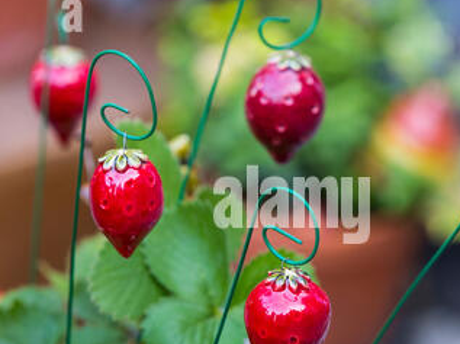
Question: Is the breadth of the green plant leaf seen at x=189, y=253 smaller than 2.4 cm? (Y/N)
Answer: N

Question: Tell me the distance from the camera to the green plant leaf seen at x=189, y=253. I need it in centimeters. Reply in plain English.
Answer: The z-distance from the camera to the green plant leaf seen at x=189, y=253 is 52.4 cm.

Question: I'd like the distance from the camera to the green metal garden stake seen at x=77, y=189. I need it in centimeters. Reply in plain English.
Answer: The green metal garden stake seen at x=77, y=189 sits 50.1 cm from the camera.

